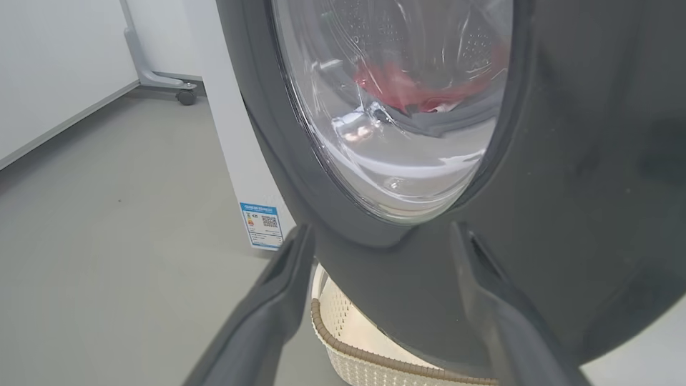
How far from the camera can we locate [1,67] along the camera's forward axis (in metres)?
0.81

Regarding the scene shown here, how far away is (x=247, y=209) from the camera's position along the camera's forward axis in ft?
1.99

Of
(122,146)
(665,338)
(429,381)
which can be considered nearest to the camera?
(429,381)

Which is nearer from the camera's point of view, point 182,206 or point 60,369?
point 60,369

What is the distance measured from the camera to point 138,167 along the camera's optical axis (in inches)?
36.23

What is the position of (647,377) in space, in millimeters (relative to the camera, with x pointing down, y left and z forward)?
(274, -447, 453)

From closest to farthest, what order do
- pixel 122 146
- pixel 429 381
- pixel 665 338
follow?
pixel 429 381 → pixel 665 338 → pixel 122 146

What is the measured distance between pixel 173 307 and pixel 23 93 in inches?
27.23

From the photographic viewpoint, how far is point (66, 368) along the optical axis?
20.61 inches

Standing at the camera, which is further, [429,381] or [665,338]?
[665,338]

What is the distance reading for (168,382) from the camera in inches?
19.81

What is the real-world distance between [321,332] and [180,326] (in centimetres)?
30.1

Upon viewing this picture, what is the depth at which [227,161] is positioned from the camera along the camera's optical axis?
54.7cm

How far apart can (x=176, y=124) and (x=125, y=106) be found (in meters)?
0.25

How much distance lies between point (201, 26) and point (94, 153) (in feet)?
2.46

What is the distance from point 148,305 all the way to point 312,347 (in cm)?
29.0

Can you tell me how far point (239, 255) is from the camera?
68.2 centimetres

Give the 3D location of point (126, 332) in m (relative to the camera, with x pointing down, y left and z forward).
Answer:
(0.218, 0.336, 0.568)

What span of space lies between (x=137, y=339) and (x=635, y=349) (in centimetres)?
77.4

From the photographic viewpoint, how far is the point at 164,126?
1.08 meters

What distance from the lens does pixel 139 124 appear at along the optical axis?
109.4 cm

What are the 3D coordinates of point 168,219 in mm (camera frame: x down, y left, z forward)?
(56, 364, 771)
